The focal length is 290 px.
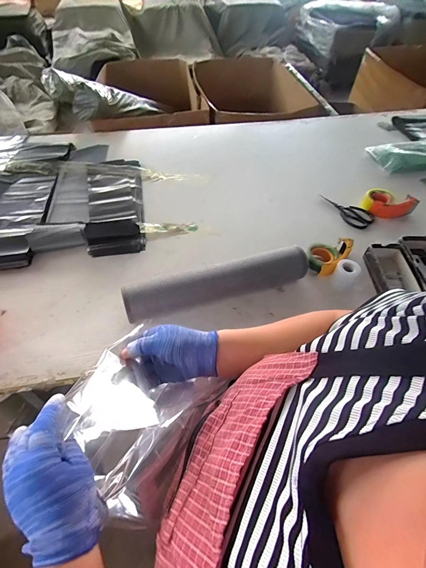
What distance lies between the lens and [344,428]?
0.204 meters

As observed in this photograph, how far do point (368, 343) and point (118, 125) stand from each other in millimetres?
1680

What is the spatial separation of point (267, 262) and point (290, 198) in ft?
1.765

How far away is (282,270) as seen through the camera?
0.801 metres

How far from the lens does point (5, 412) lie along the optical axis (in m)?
1.300

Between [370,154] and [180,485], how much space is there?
4.865 feet

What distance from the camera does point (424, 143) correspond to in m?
1.253

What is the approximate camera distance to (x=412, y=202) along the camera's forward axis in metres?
0.989

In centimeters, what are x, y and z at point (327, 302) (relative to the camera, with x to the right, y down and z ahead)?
(32.5, 5.3, 81.5)

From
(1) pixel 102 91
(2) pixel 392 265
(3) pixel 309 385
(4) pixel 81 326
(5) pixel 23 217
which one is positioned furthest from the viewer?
(1) pixel 102 91

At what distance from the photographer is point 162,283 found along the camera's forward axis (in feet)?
2.360

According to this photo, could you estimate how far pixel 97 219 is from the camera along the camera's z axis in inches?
39.86

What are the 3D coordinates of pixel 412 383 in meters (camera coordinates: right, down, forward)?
(0.140, 0.070, 0.202)

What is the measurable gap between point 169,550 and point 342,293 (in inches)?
28.60

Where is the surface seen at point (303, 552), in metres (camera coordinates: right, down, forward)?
(0.055, 0.162, 0.173)

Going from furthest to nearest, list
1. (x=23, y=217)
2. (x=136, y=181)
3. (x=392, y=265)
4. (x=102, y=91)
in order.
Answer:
(x=102, y=91)
(x=136, y=181)
(x=23, y=217)
(x=392, y=265)

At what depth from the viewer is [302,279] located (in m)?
0.830

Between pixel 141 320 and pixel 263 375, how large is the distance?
463 millimetres

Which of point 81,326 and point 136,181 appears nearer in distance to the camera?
point 81,326

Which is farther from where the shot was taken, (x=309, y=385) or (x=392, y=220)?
(x=392, y=220)

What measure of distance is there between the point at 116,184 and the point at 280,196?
690 millimetres

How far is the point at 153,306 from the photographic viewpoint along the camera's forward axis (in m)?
0.709

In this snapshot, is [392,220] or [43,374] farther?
[392,220]
